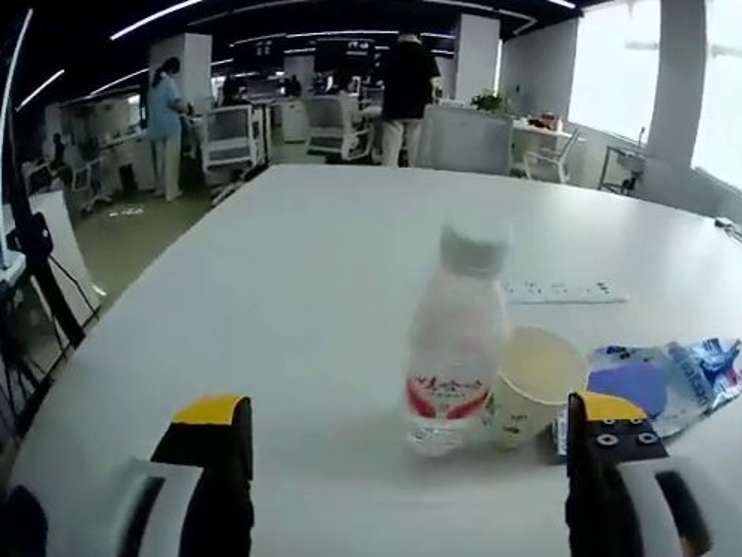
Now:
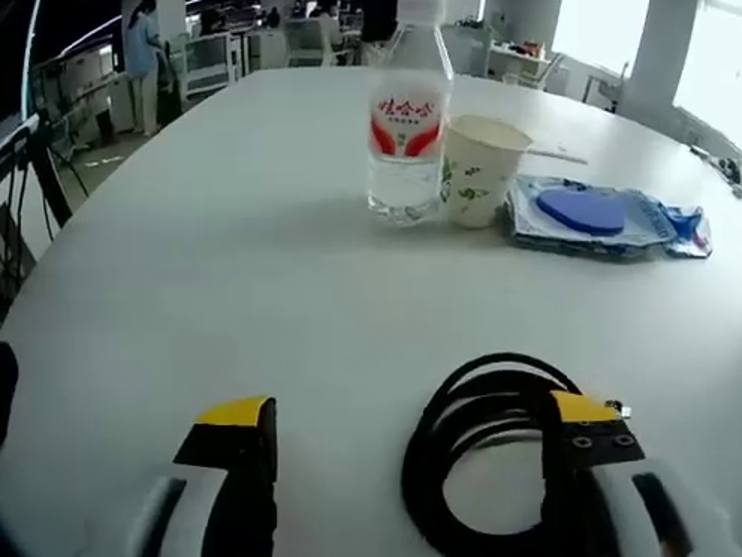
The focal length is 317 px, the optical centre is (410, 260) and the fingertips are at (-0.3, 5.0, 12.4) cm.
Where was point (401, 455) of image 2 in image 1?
out of view
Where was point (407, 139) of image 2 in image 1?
[451, 408]
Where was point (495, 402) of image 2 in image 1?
out of view
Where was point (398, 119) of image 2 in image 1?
[442, 394]
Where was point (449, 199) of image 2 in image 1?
[490, 425]
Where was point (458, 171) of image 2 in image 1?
[503, 412]
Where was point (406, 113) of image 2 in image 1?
[451, 388]
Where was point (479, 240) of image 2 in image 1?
[519, 461]
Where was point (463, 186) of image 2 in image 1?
[507, 424]
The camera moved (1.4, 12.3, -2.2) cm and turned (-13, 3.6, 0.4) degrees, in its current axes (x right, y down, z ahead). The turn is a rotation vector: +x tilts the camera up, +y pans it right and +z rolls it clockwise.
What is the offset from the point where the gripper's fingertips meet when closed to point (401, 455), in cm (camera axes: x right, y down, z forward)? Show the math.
In image 1: out of view, so can't triangulate
Estimated depth ≈ 13.1 cm
Right of the camera ≈ -0.4 cm
Down from the camera ≈ 9.3 cm
From the fingertips = (right, down, depth) − fingertips = (-0.4, 9.3, 13.1) − (-0.3, 5.0, 12.4) = (-0.1, 4.3, 0.7) cm
Would closing now pinch that exact spot? no
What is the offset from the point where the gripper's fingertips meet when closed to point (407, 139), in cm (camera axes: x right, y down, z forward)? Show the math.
In image 1: (451, 408)
Lens distortion: too large to triangulate
Estimated depth ≈ 19.9 cm
Right of the camera ≈ -0.2 cm
Down from the camera ≈ -8.0 cm
From the fingertips = (right, down, depth) − fingertips = (-0.2, -8.0, 19.9) − (-0.3, 5.0, 12.4) = (0.1, -13.0, 7.5) cm
Would closing now pinch that exact spot? no
